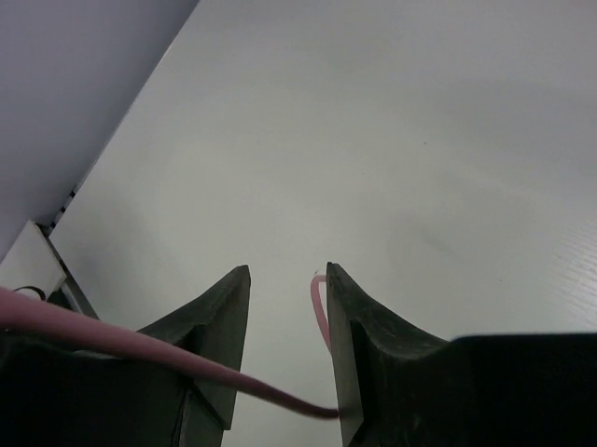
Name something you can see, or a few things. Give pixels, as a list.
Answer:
- cable (111,335)

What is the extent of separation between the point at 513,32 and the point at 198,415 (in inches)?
13.45

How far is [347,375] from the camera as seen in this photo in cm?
8.6

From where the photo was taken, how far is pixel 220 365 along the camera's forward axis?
92 millimetres

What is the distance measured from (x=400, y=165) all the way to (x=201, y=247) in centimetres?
21.4

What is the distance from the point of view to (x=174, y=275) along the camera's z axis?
1.273 ft

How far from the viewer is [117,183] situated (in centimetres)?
50.7

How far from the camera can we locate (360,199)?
1.003 feet

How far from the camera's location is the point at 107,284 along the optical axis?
44.2cm

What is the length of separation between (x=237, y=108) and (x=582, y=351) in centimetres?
43.4

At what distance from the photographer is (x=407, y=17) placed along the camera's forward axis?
1.133ft

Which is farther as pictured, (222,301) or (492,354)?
(222,301)

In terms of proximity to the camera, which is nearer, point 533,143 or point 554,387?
point 554,387

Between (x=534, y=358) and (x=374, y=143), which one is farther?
(x=374, y=143)

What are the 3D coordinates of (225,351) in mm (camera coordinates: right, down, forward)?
(-21, 34, 101)

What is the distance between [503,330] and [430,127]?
16.2 centimetres

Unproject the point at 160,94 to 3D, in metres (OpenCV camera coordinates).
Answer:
(-0.201, -0.190, 0.528)

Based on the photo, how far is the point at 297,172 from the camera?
35.0cm
